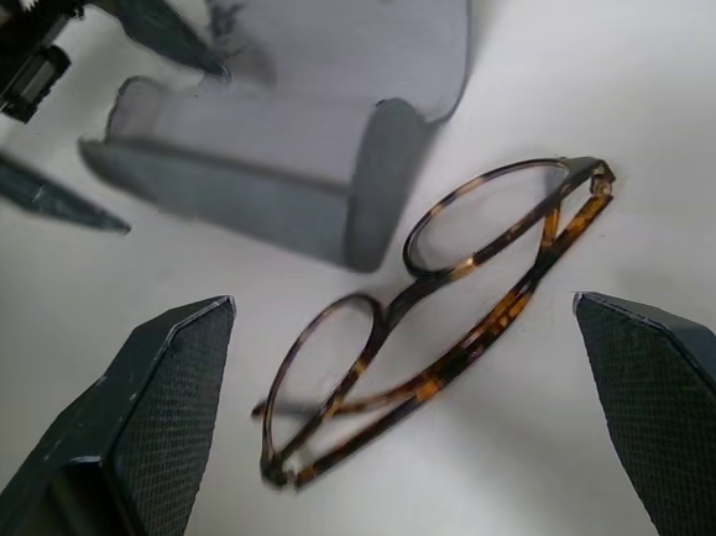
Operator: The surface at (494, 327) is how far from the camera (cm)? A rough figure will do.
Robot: 14 cm
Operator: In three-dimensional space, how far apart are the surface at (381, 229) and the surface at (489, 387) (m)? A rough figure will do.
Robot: 0.06 m
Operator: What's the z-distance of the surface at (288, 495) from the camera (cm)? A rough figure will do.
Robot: 15 cm
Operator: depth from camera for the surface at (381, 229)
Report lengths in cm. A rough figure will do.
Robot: 16 cm
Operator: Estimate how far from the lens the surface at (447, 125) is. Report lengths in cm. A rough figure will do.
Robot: 17 cm
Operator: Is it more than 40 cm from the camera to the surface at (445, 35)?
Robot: Nope
